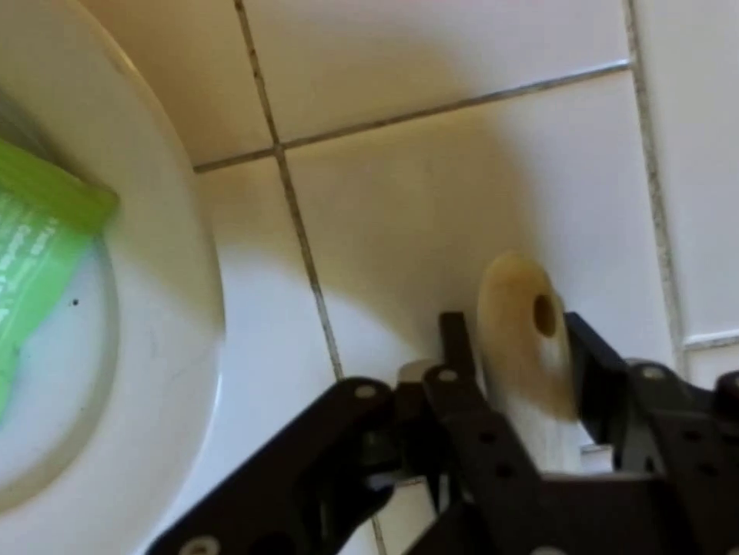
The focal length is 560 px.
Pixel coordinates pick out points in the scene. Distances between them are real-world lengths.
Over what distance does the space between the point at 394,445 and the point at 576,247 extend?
84 millimetres

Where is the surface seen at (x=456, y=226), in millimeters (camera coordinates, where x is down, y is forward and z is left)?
(-15, 166, -26)

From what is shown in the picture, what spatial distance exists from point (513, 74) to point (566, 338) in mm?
76

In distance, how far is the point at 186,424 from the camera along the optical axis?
6.51 inches

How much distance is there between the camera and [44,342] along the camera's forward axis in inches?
6.93

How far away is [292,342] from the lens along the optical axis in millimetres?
178

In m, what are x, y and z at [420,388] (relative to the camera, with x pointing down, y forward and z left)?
(0.025, 0.129, -0.012)

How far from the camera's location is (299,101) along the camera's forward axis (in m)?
0.165

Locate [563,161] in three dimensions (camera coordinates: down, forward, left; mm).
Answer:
(-33, 159, -56)

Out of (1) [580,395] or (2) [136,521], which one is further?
(2) [136,521]

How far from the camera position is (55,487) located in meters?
0.179

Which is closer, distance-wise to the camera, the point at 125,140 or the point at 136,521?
the point at 125,140

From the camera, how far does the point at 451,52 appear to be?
158mm

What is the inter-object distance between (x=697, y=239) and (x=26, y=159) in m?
0.181

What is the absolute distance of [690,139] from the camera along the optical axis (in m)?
0.154

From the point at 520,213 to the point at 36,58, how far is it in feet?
0.440

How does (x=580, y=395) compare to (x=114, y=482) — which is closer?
(x=580, y=395)

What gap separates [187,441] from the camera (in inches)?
6.54

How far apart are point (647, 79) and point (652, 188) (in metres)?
0.030

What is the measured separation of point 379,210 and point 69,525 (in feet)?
0.439

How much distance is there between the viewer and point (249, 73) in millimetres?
166
